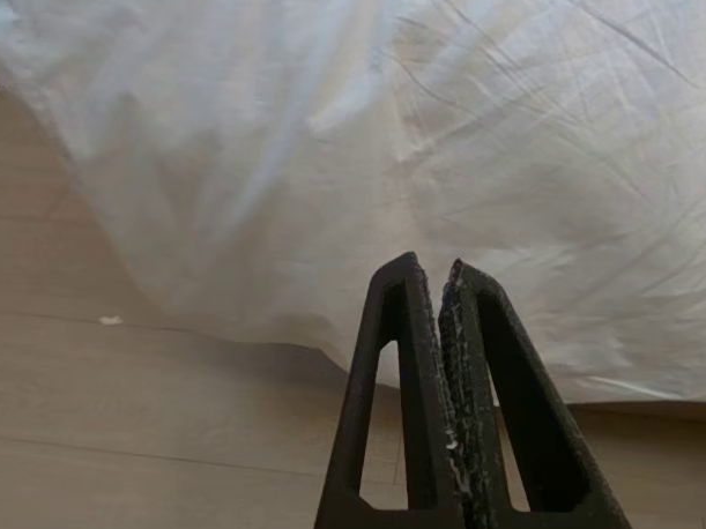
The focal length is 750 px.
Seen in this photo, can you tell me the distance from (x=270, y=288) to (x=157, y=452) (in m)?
0.335

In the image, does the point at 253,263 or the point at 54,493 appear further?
the point at 54,493

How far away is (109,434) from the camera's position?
2.923 feet

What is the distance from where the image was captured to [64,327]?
1.026 meters

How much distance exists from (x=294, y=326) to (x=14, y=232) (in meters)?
0.695

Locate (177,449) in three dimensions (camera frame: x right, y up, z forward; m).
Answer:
(-0.205, -0.218, 0.870)

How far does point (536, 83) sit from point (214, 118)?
24.1 cm

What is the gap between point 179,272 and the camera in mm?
695

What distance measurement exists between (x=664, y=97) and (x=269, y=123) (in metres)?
0.283

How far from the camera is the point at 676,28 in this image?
0.503m

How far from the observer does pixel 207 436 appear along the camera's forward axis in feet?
2.894

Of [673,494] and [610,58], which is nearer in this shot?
[610,58]

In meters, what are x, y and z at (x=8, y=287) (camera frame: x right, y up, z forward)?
(-0.493, -0.034, 1.088)

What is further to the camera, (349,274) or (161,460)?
(161,460)

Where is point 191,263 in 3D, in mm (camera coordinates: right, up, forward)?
(-145, -1, 679)

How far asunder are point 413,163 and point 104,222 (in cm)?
29.5

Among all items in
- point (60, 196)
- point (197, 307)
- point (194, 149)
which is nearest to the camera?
point (194, 149)

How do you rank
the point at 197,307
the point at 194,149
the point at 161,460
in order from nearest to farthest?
the point at 194,149 < the point at 197,307 < the point at 161,460

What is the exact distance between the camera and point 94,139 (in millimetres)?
627

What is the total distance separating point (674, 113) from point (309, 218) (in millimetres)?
278

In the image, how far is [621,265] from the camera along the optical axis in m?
0.559

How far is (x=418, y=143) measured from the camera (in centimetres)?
56.0

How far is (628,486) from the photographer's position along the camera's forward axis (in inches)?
31.57
